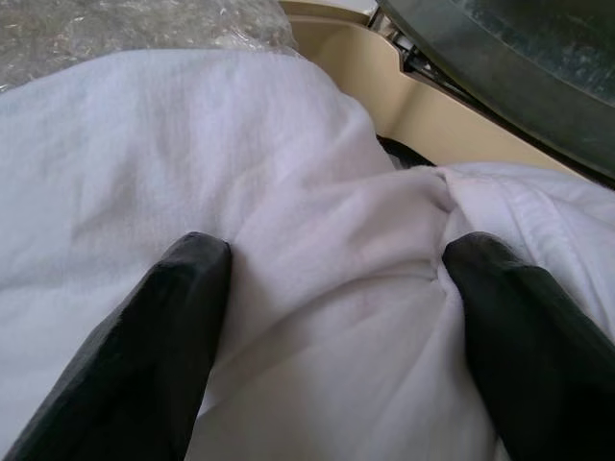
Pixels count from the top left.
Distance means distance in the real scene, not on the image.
Query: Can you measure the spot at [336, 374] to the spot at [426, 256]?
Result: 1.4 inches
Query: Can you measure the spot at [179, 229] to the spot at [124, 52]?
Result: 2.3 inches
Query: Can you measure the spot at [610, 326] to the spot at [330, 349]?
Result: 2.3 inches
Query: Depth of the spot at [426, 256] from the viewer?
Result: 3.8 inches
Query: Could you estimate how far the spot at [610, 326] is from the camera?
Result: 3.1 inches
Query: Seen from the camera, which is farther off, the spot at [124, 52] or the spot at [336, 374]?
Result: the spot at [124, 52]
Query: The spot at [265, 14] or the spot at [179, 229], which one's closer?
Result: the spot at [179, 229]
